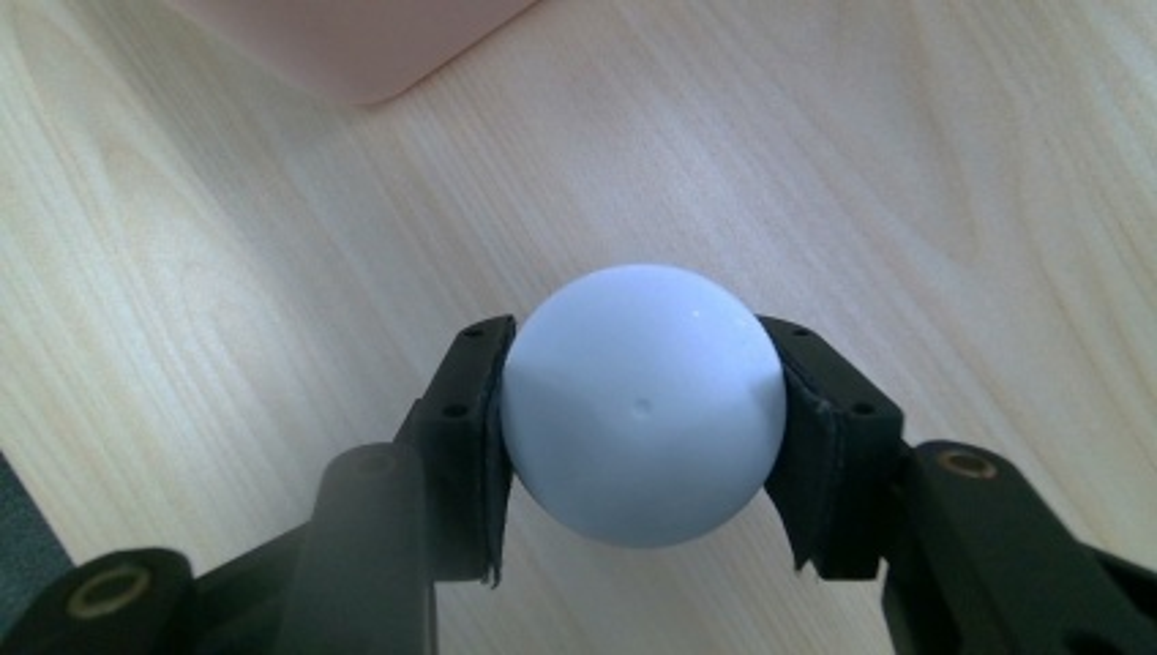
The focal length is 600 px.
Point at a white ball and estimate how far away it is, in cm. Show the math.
Position in the image: (645, 397)
Edge pixels: (503, 405), (784, 405)
Apparent size = 784 - 503 = 281 px
Real size ≈ 4.1 cm
Depth = focal length · real size / apparent size = 600 · 4.1 / 281 = 8.8 cm
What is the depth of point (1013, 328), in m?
0.146
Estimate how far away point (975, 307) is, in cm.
14.6
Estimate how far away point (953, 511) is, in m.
0.059
